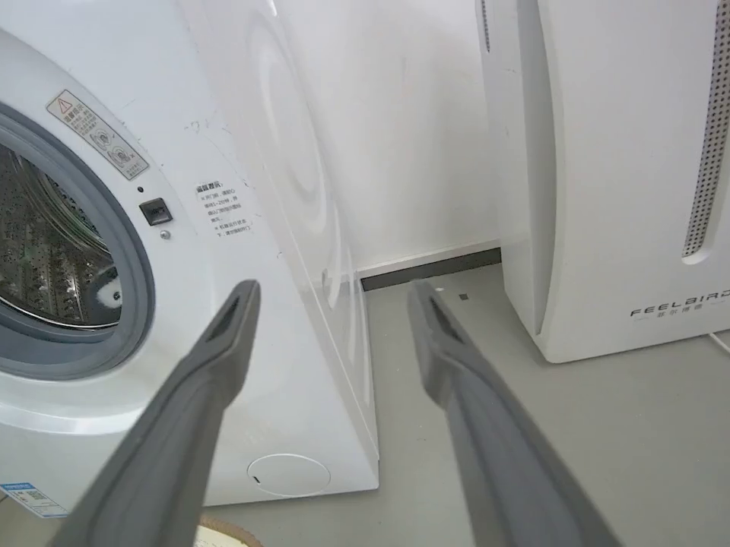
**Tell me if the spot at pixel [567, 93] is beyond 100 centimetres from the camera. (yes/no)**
no

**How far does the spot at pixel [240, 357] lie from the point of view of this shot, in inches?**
3.4 inches

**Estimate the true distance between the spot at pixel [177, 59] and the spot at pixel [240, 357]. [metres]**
0.244 metres

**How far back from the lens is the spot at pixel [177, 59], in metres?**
0.237 metres

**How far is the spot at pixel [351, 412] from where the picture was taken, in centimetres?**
45.1 centimetres

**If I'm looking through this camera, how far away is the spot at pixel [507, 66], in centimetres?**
46.9 centimetres

